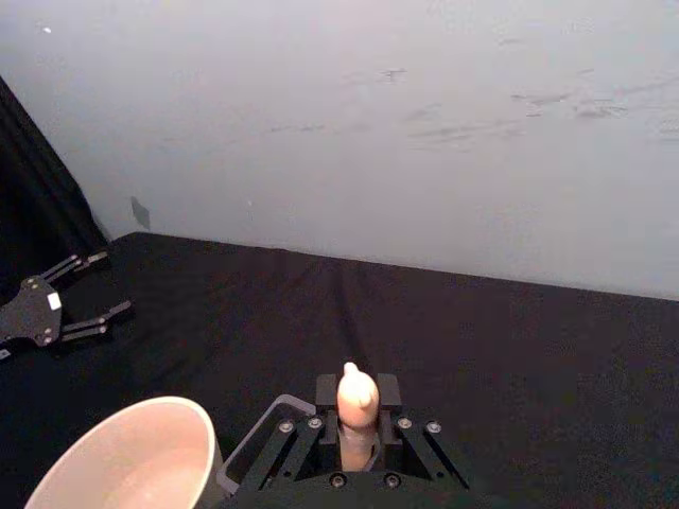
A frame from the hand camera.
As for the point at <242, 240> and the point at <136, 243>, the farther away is the point at <136, 243>.
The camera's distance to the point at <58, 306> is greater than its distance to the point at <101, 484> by two inches.
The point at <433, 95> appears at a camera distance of fourteen inches.
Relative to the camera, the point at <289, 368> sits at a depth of sixteen inches.
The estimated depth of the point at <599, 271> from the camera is fifteen inches.
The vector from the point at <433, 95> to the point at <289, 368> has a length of eleven inches.
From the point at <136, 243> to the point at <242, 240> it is eleven inches.
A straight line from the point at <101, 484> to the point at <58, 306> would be six inches long.
